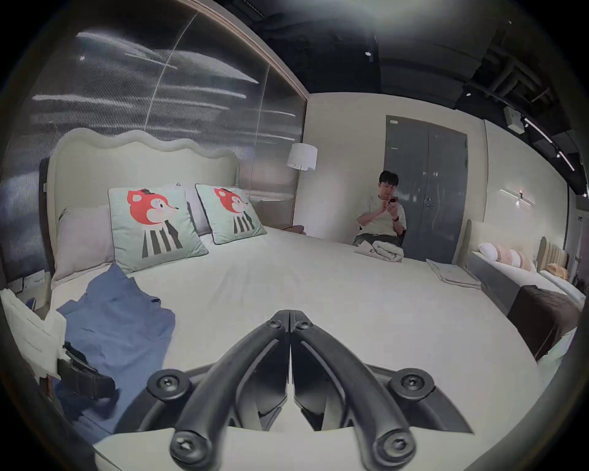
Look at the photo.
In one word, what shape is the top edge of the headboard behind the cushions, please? Wavy
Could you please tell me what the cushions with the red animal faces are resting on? The cushions are resting on the bed, near its headboard.
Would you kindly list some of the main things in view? Beds, cushions, blue cloth, lamp, seated person, grey doors, gripper
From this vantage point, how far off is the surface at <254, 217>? ~114.3cm.
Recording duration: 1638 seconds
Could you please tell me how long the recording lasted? 1638 seconds
